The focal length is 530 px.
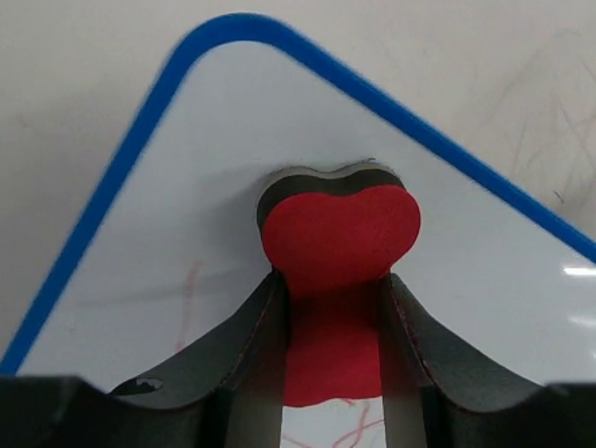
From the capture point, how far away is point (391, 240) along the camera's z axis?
5.17 inches

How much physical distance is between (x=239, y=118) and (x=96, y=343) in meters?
0.080

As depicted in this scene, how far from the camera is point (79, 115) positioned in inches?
9.65

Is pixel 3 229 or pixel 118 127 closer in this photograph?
pixel 3 229

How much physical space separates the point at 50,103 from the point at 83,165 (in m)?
0.030

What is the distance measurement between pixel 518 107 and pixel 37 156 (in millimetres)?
296

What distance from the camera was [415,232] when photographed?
0.132 meters

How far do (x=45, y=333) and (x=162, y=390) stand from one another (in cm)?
9.9

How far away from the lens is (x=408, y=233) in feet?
0.431

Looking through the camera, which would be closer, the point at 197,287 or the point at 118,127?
the point at 197,287

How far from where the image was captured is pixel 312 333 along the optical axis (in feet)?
0.469

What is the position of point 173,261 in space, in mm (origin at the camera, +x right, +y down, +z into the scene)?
(-33, 10, 147)

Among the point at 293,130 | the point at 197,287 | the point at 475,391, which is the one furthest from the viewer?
the point at 197,287

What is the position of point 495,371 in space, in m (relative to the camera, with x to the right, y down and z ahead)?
(0.031, 0.023, 0.080)

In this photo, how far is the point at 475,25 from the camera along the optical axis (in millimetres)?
351

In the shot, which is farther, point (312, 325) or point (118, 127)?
point (118, 127)

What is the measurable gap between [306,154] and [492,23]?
0.287 m

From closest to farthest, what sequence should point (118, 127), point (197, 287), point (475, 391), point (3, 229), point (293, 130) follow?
point (475, 391), point (293, 130), point (197, 287), point (3, 229), point (118, 127)

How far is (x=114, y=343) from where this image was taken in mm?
159

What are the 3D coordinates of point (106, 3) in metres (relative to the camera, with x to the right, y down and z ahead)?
(-0.089, -0.103, 0.253)

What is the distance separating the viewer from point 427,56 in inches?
13.06

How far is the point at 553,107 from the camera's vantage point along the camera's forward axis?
1.218 ft

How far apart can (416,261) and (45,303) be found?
0.104 metres
